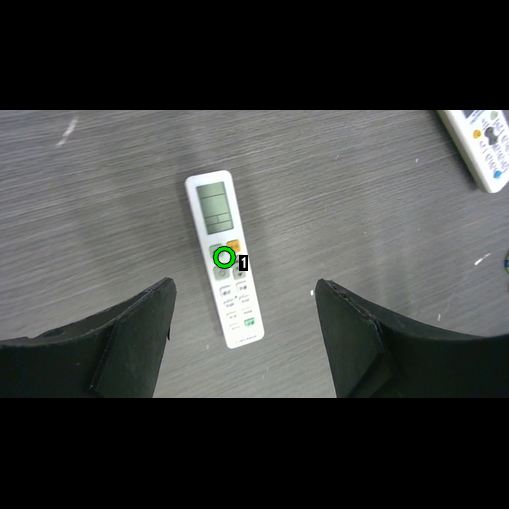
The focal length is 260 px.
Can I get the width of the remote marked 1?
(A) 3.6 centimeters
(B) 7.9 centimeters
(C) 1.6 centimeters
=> (A)
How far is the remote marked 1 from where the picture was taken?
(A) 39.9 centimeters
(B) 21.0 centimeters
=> (B)
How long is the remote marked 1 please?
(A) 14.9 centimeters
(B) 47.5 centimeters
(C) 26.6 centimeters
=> (A)
